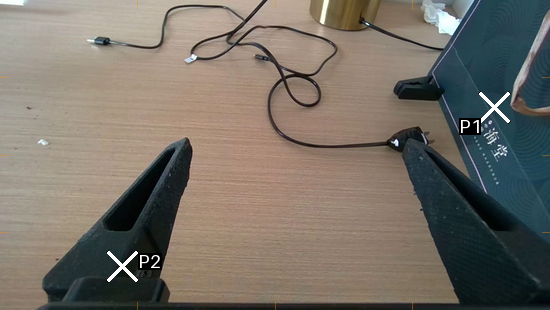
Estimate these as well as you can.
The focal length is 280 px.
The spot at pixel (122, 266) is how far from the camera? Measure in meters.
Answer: About 0.064 meters.
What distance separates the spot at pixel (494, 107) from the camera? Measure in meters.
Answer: About 0.304 meters.
